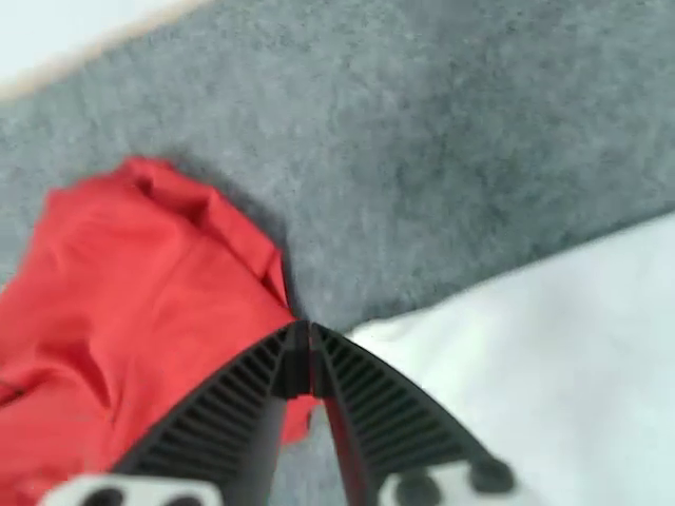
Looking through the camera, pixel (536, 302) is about 22 centimetres away.
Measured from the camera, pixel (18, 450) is 23 centimetres away.
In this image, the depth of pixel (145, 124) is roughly 27 centimetres.
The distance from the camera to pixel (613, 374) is 21 centimetres.
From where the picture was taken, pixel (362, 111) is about 25 centimetres away.
